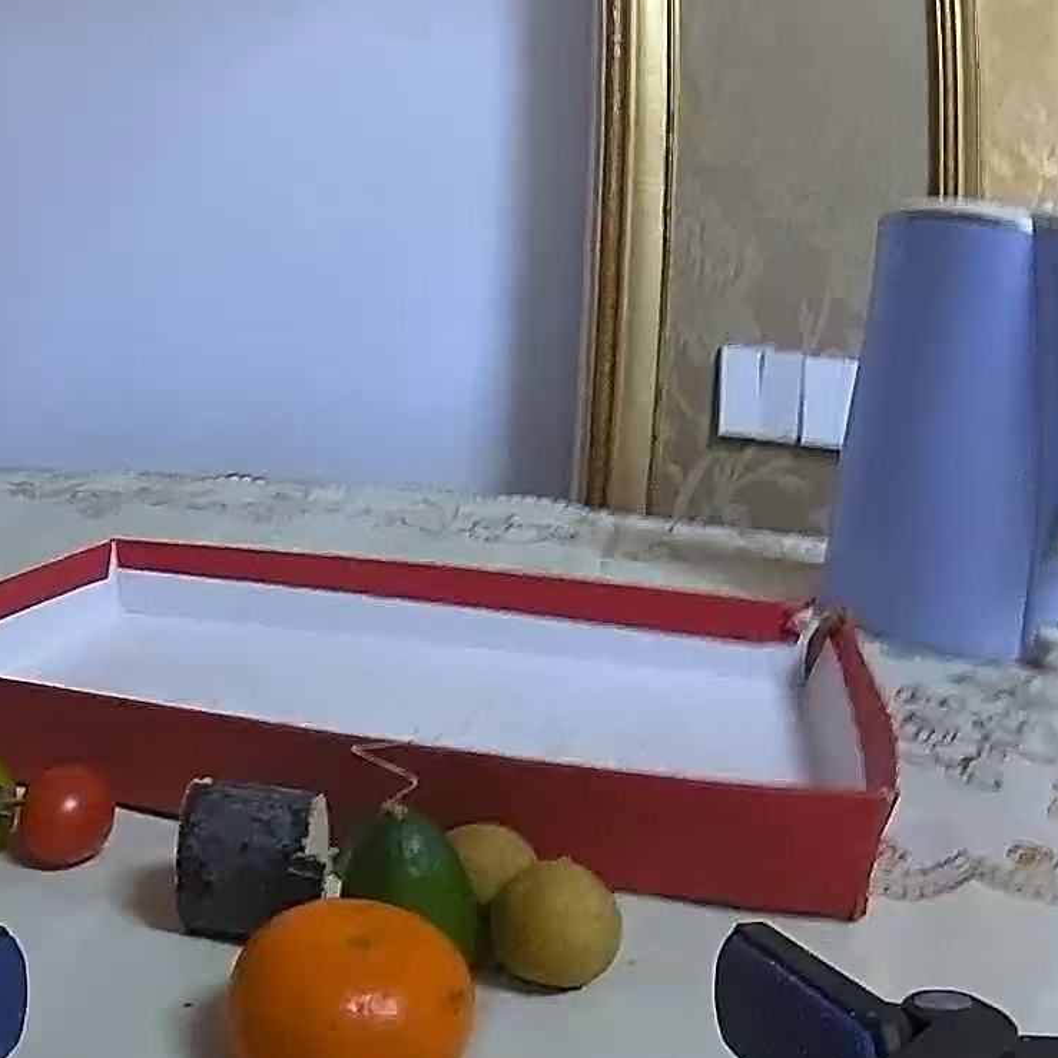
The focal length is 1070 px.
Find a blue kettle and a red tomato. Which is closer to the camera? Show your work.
Blue kettle: pixel (977, 484), depth ≈ 46.0 cm
Red tomato: pixel (70, 808), depth ≈ 26.3 cm
Compare the depths: 26.3 < 46.0
Closer to the camera: red tomato
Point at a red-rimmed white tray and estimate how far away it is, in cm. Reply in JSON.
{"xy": [652, 736], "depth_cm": 36.2}
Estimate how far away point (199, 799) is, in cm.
23.3
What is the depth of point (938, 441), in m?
0.468
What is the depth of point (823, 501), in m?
1.022
